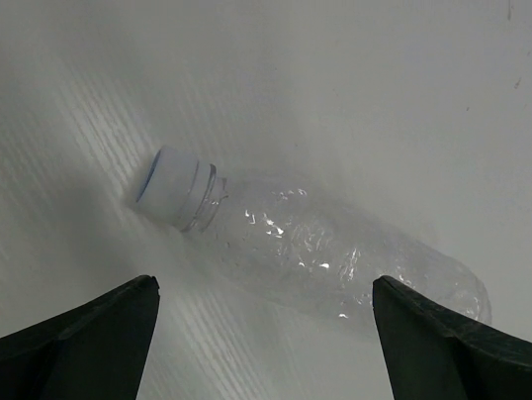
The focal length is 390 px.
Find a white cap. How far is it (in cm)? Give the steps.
Location: (173, 192)
Opposite edges: (160, 220), (189, 155)
Span in the image = √((189 - 160)² + (220 - 155)²) = 71 px
Physical span ≈ 2.9 cm
Depth = focal length · physical span / span in the image = 390 · 2.9 / 71 = 15.9 cm
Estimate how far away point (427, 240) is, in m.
0.28
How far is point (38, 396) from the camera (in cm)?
7.6
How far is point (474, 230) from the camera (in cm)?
30.3
